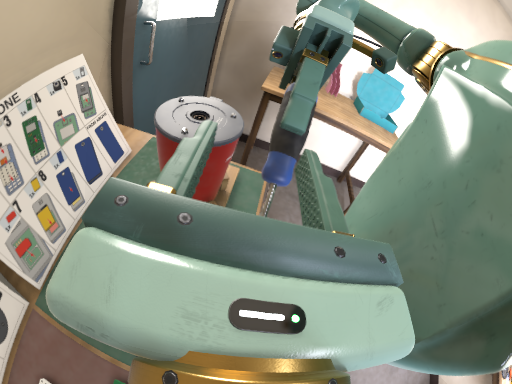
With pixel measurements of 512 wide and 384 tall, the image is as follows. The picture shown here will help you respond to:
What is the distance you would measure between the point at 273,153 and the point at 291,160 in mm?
16

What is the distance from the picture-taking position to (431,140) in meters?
0.205

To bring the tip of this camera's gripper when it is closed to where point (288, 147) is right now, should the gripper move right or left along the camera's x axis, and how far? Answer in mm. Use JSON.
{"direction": "right", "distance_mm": 25}

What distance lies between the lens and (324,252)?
0.065m

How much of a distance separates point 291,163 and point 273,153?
0.017m

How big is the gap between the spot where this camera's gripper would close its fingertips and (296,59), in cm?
11.8

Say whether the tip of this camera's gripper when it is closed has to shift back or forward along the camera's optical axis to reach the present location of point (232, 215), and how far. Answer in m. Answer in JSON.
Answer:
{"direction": "back", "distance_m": 0.084}

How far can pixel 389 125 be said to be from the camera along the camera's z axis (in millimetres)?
1311

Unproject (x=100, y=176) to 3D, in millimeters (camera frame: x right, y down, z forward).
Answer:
(-364, -36, 420)

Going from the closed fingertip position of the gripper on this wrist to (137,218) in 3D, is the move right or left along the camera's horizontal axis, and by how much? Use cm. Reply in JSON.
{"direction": "left", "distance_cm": 3.5}

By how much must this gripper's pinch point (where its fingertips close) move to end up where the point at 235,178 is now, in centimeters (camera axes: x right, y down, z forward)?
(-5.4, -0.3, 40.6)

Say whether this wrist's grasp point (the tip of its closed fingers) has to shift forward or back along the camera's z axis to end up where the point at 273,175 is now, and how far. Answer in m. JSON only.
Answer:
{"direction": "forward", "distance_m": 0.025}

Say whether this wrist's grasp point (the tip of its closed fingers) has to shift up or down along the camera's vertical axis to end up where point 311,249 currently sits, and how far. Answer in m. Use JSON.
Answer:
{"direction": "down", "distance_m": 0.049}

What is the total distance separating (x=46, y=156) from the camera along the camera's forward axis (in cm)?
27.9

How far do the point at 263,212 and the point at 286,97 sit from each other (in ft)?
0.347

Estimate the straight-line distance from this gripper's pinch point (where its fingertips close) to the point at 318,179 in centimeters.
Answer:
5.0

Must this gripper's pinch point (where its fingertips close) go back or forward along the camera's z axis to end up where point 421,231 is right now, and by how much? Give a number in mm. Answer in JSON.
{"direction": "forward", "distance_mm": 31}

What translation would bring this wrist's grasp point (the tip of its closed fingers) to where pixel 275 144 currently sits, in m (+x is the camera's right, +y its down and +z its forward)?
(0.015, -0.008, 0.030)

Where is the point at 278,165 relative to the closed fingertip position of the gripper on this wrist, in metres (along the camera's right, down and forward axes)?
(0.017, 0.010, 0.026)

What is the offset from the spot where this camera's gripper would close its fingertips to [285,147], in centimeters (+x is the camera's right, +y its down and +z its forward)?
(2.3, -0.5, 2.8)
